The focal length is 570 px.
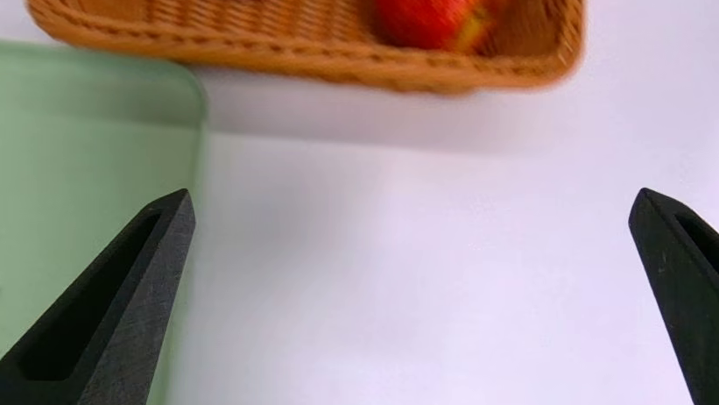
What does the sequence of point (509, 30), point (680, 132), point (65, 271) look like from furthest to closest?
point (680, 132) → point (509, 30) → point (65, 271)

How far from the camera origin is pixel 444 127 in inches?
15.35

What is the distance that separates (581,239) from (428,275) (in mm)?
108

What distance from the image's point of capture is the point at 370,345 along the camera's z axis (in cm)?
34.6

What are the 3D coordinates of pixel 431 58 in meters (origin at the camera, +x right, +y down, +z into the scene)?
(0.038, -0.076, 0.307)

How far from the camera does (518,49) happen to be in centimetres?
35.7

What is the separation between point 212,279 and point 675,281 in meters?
0.289

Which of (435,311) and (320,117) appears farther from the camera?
(320,117)

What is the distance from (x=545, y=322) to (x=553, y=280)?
0.093 feet

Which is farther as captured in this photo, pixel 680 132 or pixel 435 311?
pixel 680 132

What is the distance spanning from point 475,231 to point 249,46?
182 mm

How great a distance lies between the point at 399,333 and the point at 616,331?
143 millimetres

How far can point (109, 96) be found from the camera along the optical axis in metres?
0.370

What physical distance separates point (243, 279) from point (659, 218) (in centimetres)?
27.8

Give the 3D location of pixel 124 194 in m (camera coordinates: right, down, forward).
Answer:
(-0.146, -0.005, 0.354)

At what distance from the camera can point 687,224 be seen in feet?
0.336

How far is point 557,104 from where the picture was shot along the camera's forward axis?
404 millimetres

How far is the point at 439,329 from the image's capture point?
13.90 inches

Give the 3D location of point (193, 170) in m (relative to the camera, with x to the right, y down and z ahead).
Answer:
(-0.105, -0.020, 0.362)

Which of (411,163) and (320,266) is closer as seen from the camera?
(320,266)

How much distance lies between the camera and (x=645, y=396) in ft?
1.162

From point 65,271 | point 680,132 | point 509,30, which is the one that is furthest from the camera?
point 680,132

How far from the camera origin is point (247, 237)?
356 millimetres
